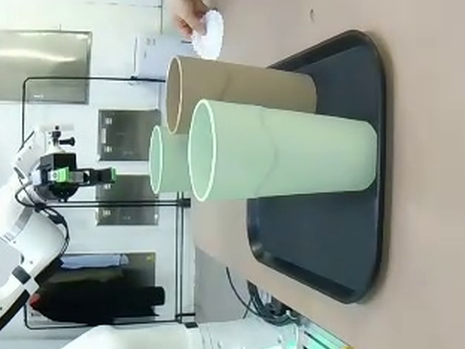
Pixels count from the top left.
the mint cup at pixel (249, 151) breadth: 7 centimetres
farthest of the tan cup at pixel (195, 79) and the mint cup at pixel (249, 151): the tan cup
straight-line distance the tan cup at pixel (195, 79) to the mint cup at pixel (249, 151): 15 centimetres
